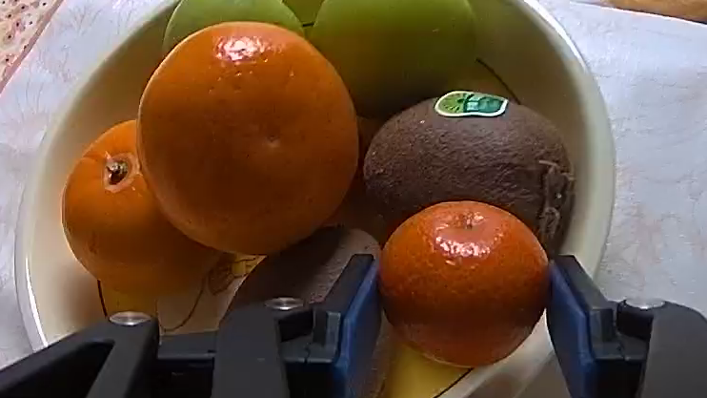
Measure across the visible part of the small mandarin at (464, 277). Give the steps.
Physical size ≈ 3.4 cm
Opposite edges: (464, 200), (464, 369)
Apparent size = 369 − 200 = 169 px
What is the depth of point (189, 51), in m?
0.178
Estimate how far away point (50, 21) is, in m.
0.327
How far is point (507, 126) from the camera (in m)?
0.197
